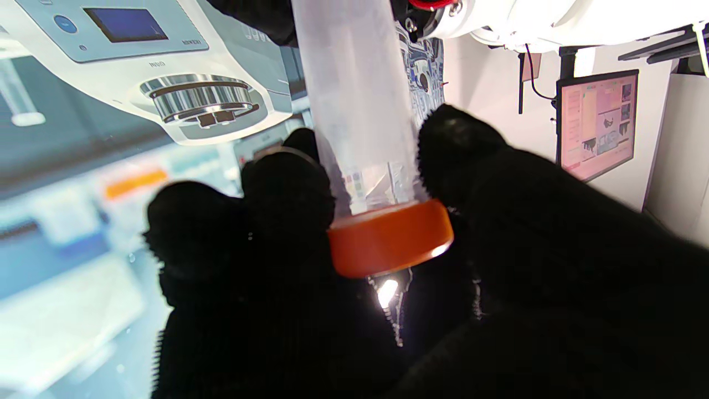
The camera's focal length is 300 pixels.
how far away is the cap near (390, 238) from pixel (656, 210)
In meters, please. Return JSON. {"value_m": 4.51}
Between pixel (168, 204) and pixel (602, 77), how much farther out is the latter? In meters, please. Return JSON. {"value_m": 0.74}
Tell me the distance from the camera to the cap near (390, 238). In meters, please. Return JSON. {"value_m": 0.09}
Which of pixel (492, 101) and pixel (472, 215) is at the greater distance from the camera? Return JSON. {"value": "pixel (492, 101)"}
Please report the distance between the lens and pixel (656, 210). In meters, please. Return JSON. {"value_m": 3.21}
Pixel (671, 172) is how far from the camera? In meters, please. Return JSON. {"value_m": 3.00}
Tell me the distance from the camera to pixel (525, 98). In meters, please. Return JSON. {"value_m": 3.24}
